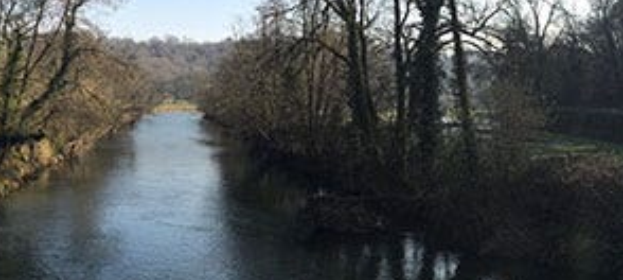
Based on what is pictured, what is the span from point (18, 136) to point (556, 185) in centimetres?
2022

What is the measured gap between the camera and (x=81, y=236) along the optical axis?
2081 cm

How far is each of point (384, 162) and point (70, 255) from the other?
11.8 meters

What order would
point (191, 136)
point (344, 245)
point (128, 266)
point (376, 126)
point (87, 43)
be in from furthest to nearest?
point (191, 136) → point (87, 43) → point (376, 126) → point (344, 245) → point (128, 266)

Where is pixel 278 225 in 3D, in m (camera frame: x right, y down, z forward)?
(-1.11, 2.79, 24.36)

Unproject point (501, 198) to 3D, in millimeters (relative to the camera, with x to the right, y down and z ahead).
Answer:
(5161, 1607, 21806)

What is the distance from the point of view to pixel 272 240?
2194 centimetres

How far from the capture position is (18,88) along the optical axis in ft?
101

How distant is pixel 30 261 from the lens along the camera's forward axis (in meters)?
17.6

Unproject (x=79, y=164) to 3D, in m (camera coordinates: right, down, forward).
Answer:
(-12.53, 1.35, 38.91)

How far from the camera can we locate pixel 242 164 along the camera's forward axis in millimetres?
42988

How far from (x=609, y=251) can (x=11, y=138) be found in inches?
837

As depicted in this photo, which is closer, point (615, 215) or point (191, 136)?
point (615, 215)

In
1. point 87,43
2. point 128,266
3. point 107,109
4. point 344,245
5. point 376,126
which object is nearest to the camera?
point 128,266

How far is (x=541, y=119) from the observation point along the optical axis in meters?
21.6

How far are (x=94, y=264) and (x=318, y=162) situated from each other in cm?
1840

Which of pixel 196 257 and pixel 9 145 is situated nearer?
pixel 196 257

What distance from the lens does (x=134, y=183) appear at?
107 ft

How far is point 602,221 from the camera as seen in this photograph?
19492 millimetres

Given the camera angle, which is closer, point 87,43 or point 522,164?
point 522,164

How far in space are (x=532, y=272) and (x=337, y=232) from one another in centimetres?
606

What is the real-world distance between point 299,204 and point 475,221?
8.76 m

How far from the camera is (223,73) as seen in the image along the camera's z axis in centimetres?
6336
